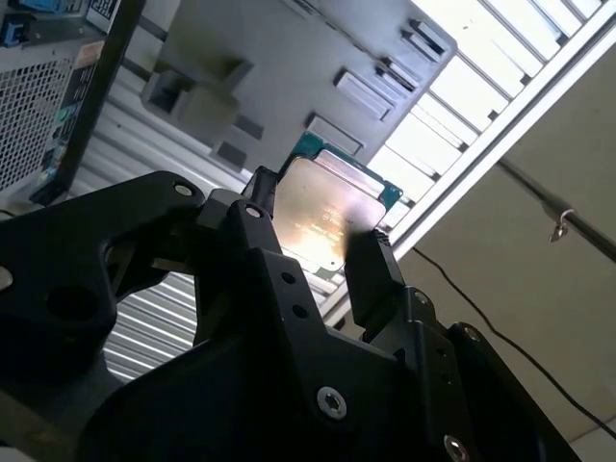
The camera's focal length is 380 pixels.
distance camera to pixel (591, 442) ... 214 cm
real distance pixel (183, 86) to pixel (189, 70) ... 2 cm
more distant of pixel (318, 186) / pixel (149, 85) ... pixel (149, 85)
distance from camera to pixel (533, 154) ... 126 cm
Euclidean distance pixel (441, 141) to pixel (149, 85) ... 28 cm
